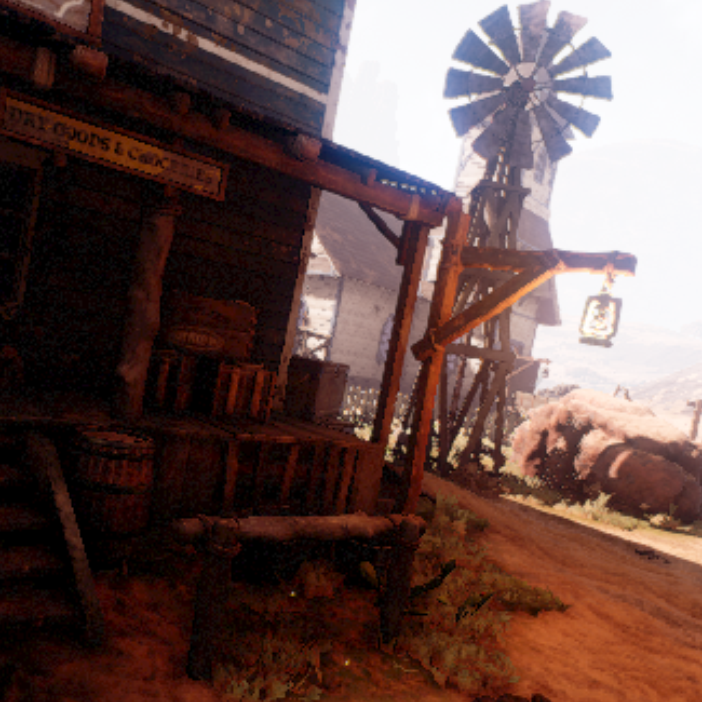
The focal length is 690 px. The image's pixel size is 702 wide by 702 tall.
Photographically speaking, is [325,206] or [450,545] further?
[325,206]

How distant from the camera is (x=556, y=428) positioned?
49.1 ft

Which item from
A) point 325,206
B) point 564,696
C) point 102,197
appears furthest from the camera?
point 325,206

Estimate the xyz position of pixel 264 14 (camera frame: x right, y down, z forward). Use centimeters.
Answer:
(-107, -393, 827)

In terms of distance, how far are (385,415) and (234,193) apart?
319 centimetres

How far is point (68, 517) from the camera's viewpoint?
13.8 feet

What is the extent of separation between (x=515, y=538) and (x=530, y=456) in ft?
21.3

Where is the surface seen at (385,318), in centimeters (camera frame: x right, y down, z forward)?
(132, -136, 3173)

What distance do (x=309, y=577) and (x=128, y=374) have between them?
2256mm

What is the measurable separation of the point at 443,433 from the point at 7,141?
8.69 m

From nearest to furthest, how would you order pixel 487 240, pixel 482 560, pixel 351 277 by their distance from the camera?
pixel 482 560 → pixel 487 240 → pixel 351 277

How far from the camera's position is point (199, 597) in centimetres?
368

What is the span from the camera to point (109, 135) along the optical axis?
204 inches

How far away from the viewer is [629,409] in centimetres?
1487

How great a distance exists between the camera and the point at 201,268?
8.08 metres

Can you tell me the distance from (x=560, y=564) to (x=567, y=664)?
3152 millimetres

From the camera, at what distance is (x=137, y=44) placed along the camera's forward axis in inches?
285

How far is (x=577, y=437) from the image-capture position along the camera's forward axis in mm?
14503

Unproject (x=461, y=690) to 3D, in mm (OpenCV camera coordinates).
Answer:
(656, 2114, 4333)

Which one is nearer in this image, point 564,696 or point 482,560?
point 564,696

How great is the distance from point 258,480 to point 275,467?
0.26 m

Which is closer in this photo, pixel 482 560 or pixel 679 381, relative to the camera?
pixel 482 560

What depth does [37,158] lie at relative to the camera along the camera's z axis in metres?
6.63
